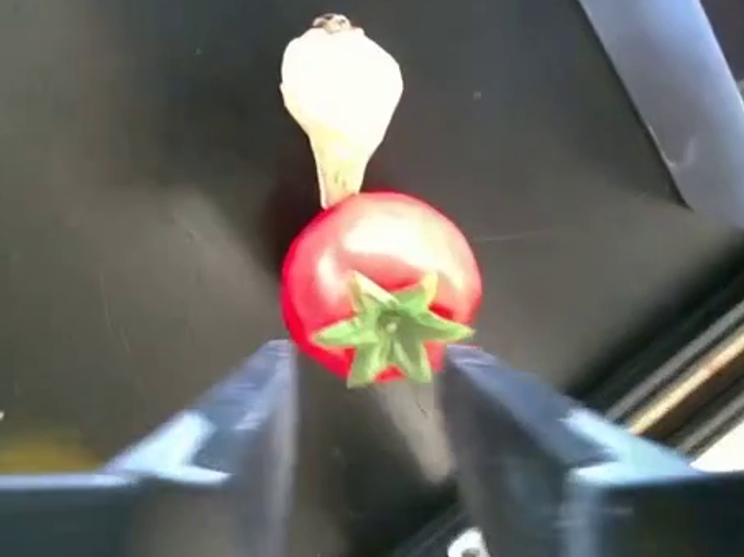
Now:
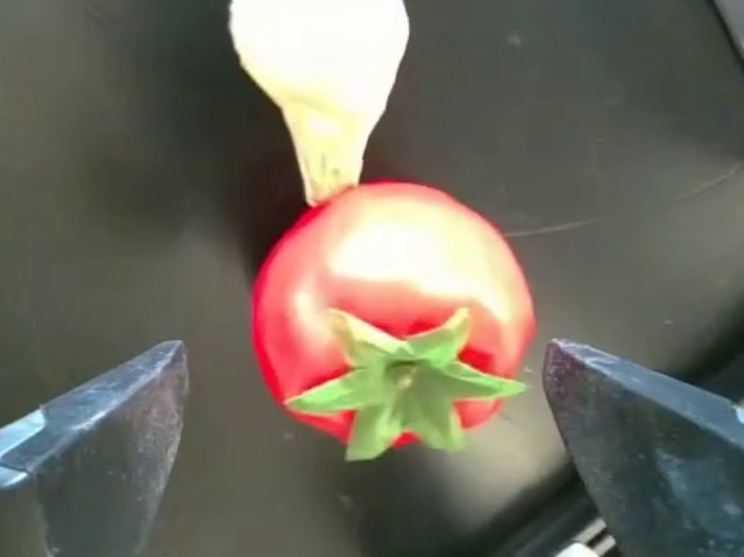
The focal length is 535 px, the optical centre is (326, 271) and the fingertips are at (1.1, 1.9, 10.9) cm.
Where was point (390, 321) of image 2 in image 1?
[385, 282]
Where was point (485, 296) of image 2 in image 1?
[448, 270]
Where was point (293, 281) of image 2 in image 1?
[316, 254]
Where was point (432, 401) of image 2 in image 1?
[409, 343]
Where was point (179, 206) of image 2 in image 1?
[218, 209]
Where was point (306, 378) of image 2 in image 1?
[325, 320]
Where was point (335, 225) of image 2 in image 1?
[346, 218]
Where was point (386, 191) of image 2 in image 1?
[381, 198]
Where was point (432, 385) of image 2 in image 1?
[409, 331]
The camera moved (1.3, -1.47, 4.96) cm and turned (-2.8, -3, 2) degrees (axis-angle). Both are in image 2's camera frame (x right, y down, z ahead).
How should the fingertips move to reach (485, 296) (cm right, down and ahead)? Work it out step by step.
Match in image 1: (448, 270)
Lens distortion: small
With the camera's turn undone = (448, 270) rotated by (2.8, 3, -2) degrees = (477, 239)
Shift in y = 239 - 296 = -57 px
Pixels from centre = 239 - 271 = -32 px
Depth = (focal length * move down - pixels from centre * move ahead) / shift = (535 * (-1.47) - (-32) * 4.96) / (-57) = (-786.45 - (-158.72)) / (-57) = -627.73 / (-57) = 11.0 cm
Right of the camera = (x - centre x) * depth / focal length = (485 - 326) * 11.0 / 535 = 3.3 cm
Down from the camera = (y - centre y) * depth / focal length = (296 - 271) * 11.0 / 535 = 0.5 cm
From the fingertips = (right, down, depth) - fingertips = (3.3, 0.5, 11.0) - (1.1, 1.9, 10.9) = (2.2, -1.4, 0.1) cm
Would the fingertips close on that exact spot? maybe
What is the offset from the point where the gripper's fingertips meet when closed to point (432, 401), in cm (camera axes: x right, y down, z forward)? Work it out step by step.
Match in image 1: (409, 343)
Lens distortion: small
With the camera's turn undone = (409, 343) rotated by (2.8, 3, -2) degrees = (439, 314)
Shift in y = 314 - 401 = -87 px
Pixels from centre = 314 - 271 = 43 px
Depth = (focal length * move down - pixels from centre * move ahead) / shift = (535 * (-1.47) - 43 * 4.96) / (-87) = (-786.45 - 213.28) / (-87) = -999.73 / (-87) = 11.5 cm
Right of the camera = (x - centre x) * depth / focal length = (432 - 326) * 11.5 / 535 = 2.3 cm
Down from the camera = (y - centre y) * depth / focal length = (401 - 271) * 11.5 / 535 = 2.8 cm
From the fingertips = (right, down, depth) - fingertips = (2.3, 2.8, 11.5) - (1.1, 1.9, 10.9) = (1.2, 0.9, 0.6) cm
Would the fingertips close on that exact spot? maybe
